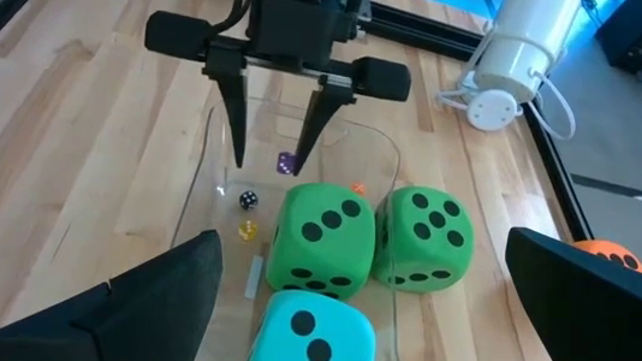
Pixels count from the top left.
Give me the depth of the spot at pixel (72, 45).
46.8 cm
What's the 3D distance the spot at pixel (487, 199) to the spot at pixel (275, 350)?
36.2 cm
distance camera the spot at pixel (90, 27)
49.4 cm
